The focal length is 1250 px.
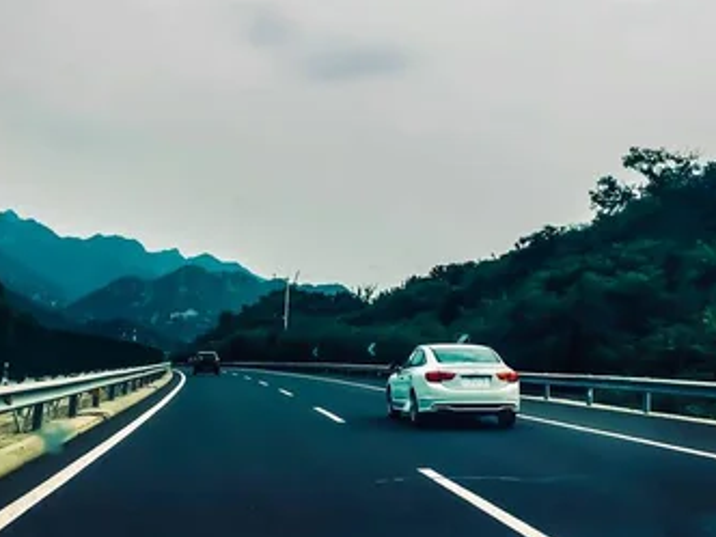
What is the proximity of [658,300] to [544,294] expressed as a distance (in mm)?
9891

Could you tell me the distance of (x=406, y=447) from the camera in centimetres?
1657

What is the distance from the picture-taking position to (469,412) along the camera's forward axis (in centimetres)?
2096

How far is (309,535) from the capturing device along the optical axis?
8899 millimetres

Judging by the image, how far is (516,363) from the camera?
6747 centimetres

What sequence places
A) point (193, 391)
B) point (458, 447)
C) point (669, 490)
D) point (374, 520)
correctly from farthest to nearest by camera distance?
1. point (193, 391)
2. point (458, 447)
3. point (669, 490)
4. point (374, 520)

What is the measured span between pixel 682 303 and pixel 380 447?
4922 cm

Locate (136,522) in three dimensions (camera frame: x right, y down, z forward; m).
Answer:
(-1.66, 1.92, 9.65)

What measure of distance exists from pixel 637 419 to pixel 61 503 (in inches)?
553

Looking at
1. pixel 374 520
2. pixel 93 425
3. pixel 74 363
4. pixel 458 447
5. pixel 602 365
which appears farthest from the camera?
pixel 602 365

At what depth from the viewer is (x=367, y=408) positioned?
2733cm

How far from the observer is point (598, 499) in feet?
35.5

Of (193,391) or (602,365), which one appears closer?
(193,391)

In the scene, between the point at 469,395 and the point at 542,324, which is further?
the point at 542,324

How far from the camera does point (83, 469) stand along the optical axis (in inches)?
538

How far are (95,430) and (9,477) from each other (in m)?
7.18

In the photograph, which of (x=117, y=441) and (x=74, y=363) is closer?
(x=117, y=441)

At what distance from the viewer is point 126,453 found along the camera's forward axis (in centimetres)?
1562

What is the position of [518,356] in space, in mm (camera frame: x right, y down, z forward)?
(8861, 4881, 68572)

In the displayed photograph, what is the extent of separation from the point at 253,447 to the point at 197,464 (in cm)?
235

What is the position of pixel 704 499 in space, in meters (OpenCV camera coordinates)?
(3.00, 2.00, 10.70)

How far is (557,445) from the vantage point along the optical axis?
16.8 m

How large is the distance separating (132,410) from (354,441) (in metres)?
10.2
